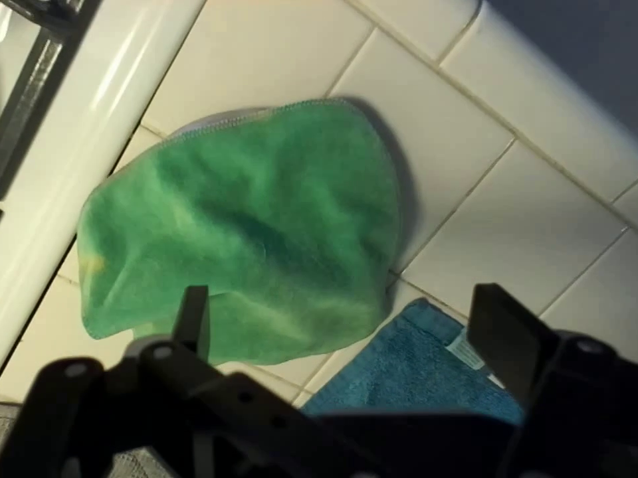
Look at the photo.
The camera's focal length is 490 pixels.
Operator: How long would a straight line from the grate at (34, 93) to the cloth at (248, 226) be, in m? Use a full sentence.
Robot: The direct distance between the grate at (34, 93) and the cloth at (248, 226) works out to 0.140 m.
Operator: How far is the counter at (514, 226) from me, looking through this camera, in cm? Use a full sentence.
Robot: Seen from the camera, the counter at (514, 226) lies at a depth of 31.5 cm.
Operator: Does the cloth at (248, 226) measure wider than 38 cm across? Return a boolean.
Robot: False
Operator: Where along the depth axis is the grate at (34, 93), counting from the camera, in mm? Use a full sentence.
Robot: Seen from the camera, the grate at (34, 93) lies at a depth of 268 mm.
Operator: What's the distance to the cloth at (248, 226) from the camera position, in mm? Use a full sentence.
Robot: The z-distance from the camera to the cloth at (248, 226) is 254 mm.
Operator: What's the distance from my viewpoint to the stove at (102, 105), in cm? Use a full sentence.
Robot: In camera coordinates, the stove at (102, 105) has a depth of 27.5 cm.
